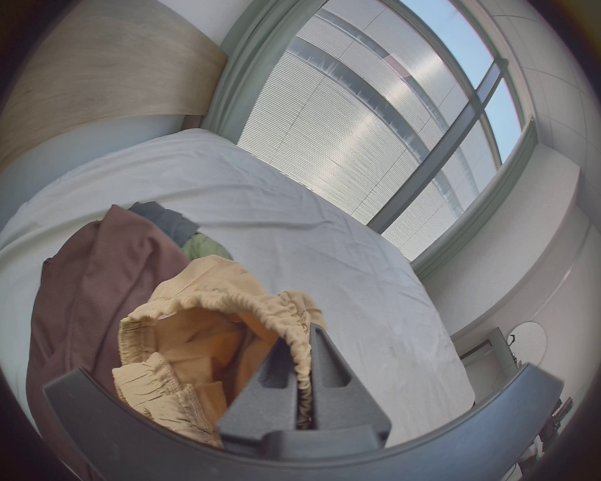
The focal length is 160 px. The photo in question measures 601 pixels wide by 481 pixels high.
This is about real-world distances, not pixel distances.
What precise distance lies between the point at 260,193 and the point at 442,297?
6.930 ft

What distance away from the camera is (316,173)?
45.10 inches

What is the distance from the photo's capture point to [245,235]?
39.8 centimetres

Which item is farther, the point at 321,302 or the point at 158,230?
the point at 321,302

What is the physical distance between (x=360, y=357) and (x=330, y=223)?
0.614 m

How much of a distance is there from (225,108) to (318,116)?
586 mm

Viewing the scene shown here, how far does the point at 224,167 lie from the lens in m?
0.590

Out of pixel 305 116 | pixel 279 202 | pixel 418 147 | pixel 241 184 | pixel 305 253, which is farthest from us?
pixel 418 147

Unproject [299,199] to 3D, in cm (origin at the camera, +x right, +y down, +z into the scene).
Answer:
(-0.1, -21.0, 79.9)

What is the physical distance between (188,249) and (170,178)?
0.295 m

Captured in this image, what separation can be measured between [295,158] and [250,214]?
793 millimetres

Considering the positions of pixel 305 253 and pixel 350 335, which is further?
pixel 305 253

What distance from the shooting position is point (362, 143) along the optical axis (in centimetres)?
102.0

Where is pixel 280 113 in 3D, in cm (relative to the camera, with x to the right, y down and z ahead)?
(-12.5, -82.3, 87.6)

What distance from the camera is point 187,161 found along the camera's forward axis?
468mm

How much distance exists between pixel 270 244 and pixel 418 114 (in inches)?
57.77

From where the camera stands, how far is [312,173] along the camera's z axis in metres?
1.140

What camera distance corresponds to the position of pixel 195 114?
63.5cm

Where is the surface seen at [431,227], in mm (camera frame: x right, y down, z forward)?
(1370, -140, 1401)

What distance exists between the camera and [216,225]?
35.8cm

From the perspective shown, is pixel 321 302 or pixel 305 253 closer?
pixel 321 302

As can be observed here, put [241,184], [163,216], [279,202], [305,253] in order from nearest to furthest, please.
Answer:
[163,216], [305,253], [241,184], [279,202]

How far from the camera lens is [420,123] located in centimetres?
91.0
